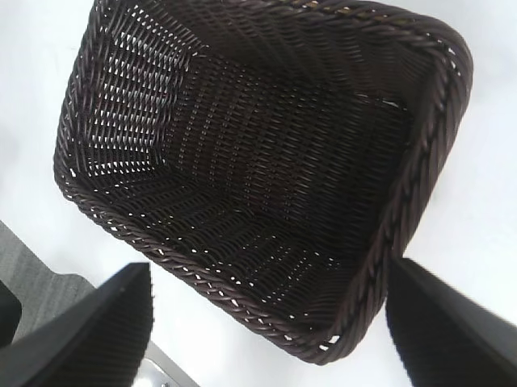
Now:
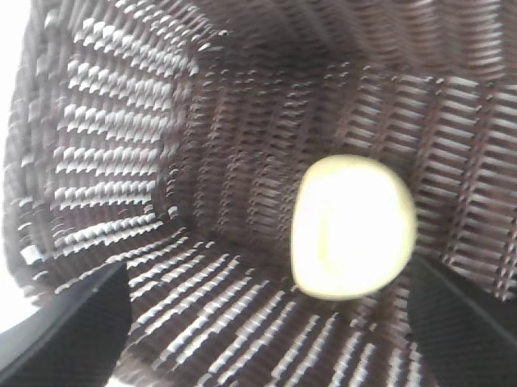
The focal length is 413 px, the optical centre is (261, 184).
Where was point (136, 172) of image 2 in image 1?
[143, 131]
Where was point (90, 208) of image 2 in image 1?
[113, 150]
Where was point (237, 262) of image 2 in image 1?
[200, 193]
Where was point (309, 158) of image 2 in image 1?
[249, 130]
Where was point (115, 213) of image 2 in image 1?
[128, 156]
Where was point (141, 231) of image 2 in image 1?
[143, 170]
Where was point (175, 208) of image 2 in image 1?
[167, 159]
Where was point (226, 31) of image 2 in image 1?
[209, 45]
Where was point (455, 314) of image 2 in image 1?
on the gripper
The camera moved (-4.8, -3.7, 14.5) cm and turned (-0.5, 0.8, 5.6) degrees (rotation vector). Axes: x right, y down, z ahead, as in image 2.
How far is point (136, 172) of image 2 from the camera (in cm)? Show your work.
Match in image 1: (143, 131)
Lens distortion: small
Without the rotation = (143, 131) rotated by (0.5, -0.8, -5.6) degrees = (132, 139)
Disparity in y = 139 − 172 = -33 px
Pixels from centre = 139 − 184 = -45 px
Depth = (focal length × move down − pixels from centre × move ahead) ÷ disparity = (413 × (-3.7) − (-45) × 14.5) ÷ (-33) = (-1528.1 − (-652.5)) ÷ (-33) = -875.6 ÷ (-33) = 26.5 cm
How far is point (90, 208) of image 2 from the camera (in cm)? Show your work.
Match in image 1: (113, 150)
Lens distortion: small
Without the rotation = (113, 150) rotated by (0.5, -0.8, -5.6) degrees = (104, 161)
Disparity in y = 161 − 208 = -47 px
Pixels from centre = 161 − 184 = -23 px
Depth = (focal length × move down − pixels from centre × move ahead) ÷ disparity = (413 × (-3.7) − (-23) × 14.5) ÷ (-47) = (-1528.1 − (-333.5)) ÷ (-47) = -1194.6 ÷ (-47) = 25.4 cm
